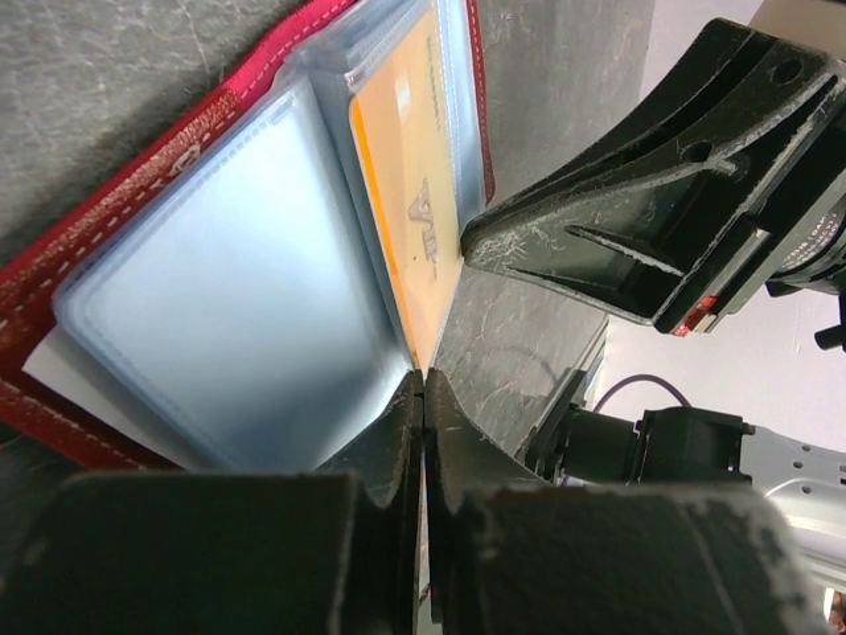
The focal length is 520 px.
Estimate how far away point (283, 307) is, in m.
0.104
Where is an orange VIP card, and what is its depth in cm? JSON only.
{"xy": [398, 113], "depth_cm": 11.8}
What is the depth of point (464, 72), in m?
0.157
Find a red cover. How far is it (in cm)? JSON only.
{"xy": [33, 409], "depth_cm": 7.1}
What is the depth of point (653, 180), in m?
0.167
